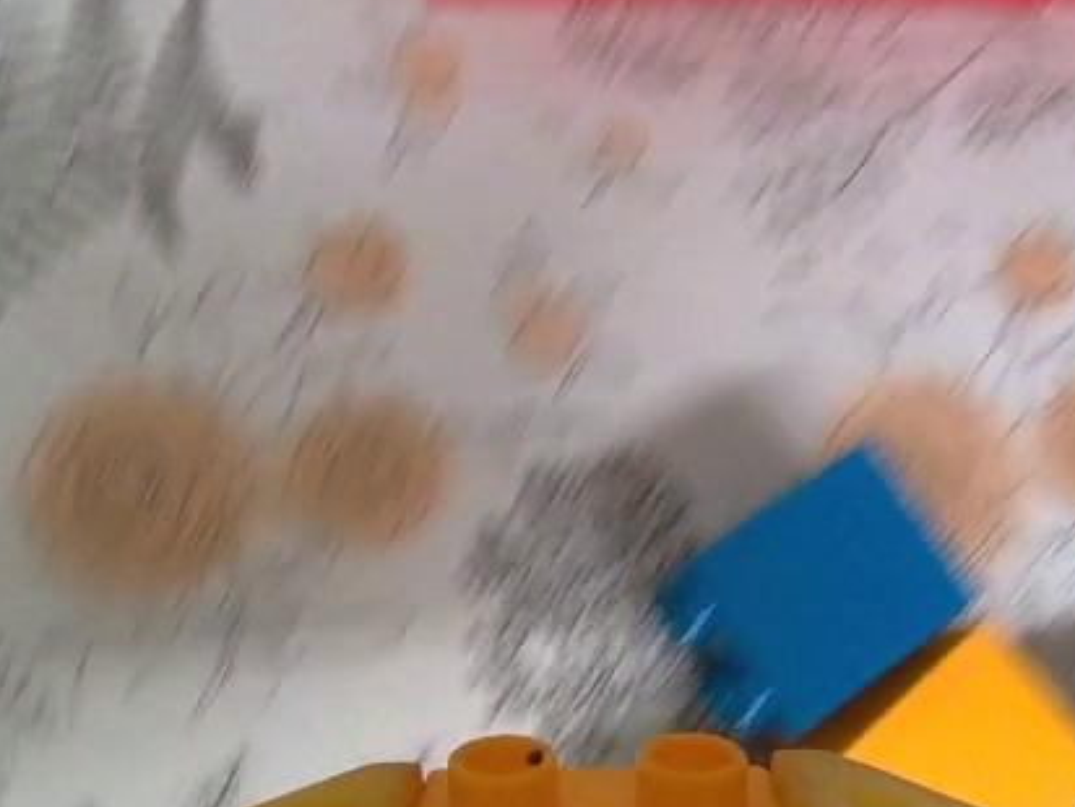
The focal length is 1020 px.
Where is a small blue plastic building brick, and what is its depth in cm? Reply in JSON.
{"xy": [829, 587], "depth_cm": 16.1}
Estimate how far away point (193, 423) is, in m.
0.187
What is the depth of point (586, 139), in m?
0.205
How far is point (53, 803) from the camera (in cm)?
17.3
